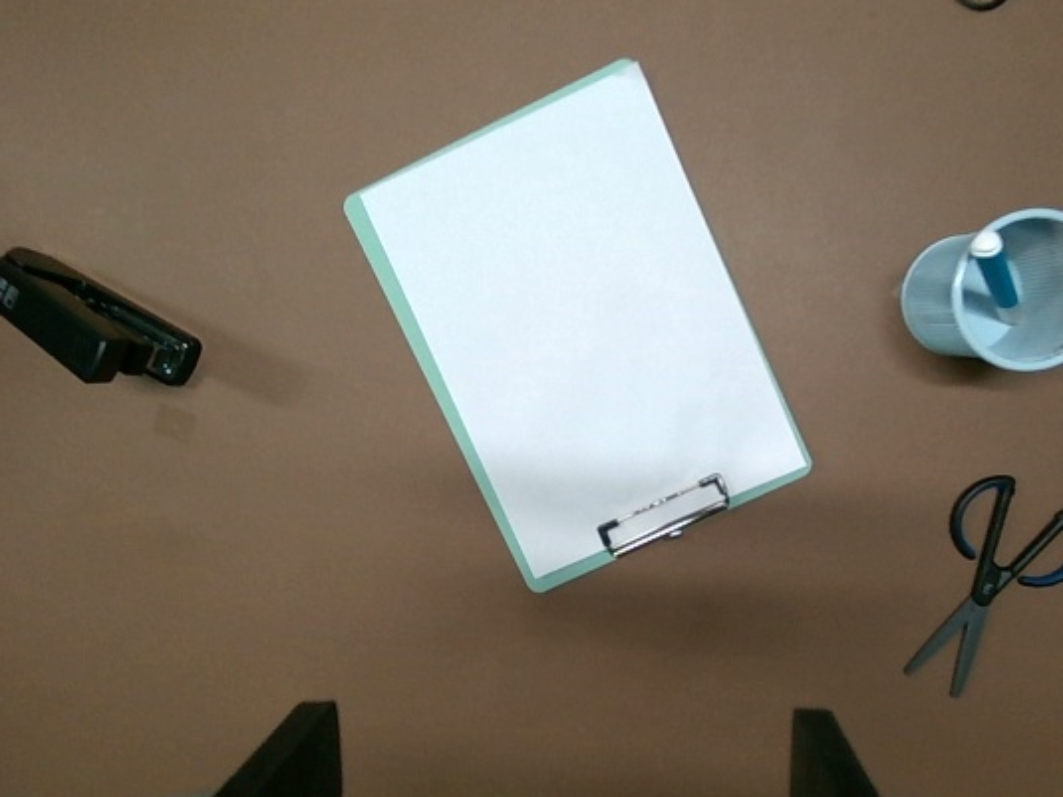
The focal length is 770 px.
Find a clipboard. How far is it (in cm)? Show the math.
Pixel: (579, 324)
Endpoints: (487, 128), (674, 515)
Apparent size = sqrt((674 - 487)**2 + (515 - 128)**2) = 430 px
Real size ~ 29.4 cm
Depth = focal length * real size / apparent size = 770 * 29.4 / 430 = 52.6 cm
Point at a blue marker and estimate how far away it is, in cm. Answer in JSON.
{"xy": [992, 275], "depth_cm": 44.2}
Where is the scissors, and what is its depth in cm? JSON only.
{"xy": [996, 573], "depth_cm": 54.1}
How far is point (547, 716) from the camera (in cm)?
57.2
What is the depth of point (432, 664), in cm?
57.0
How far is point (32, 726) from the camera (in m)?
0.589
